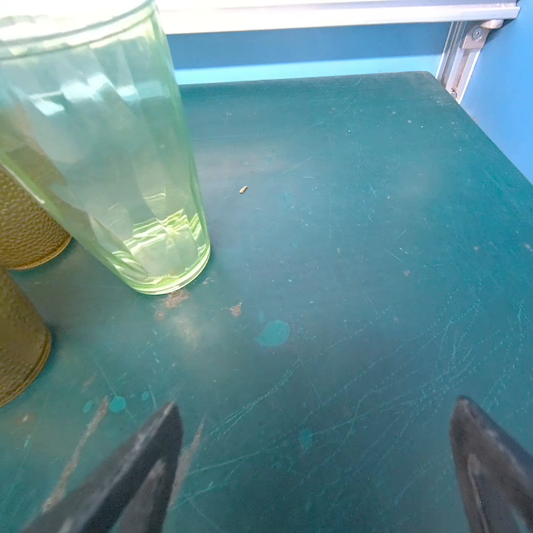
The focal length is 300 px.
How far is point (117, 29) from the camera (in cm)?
9.9
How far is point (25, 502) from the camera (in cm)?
13.2
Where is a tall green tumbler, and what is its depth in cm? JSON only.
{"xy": [51, 76], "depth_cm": 9.3}
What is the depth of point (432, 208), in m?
0.254
